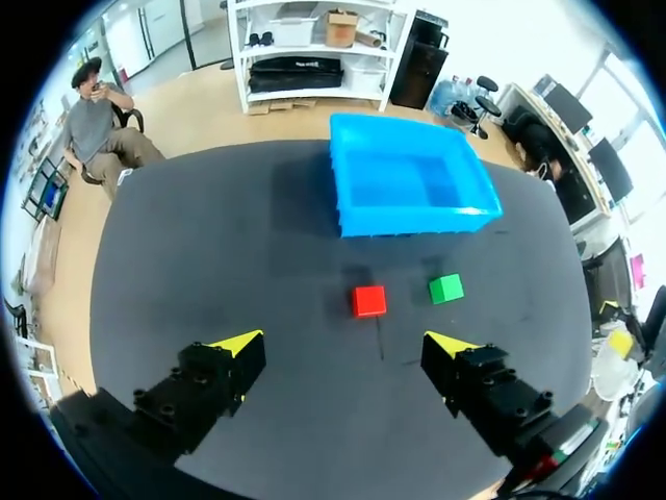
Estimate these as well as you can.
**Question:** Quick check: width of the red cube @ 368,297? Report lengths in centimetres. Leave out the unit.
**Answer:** 3.4

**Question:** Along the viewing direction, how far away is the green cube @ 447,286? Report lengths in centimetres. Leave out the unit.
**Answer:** 23.6

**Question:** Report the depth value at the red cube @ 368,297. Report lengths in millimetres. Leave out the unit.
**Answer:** 221

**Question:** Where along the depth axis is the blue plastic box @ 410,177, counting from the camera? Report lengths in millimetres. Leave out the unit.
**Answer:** 319

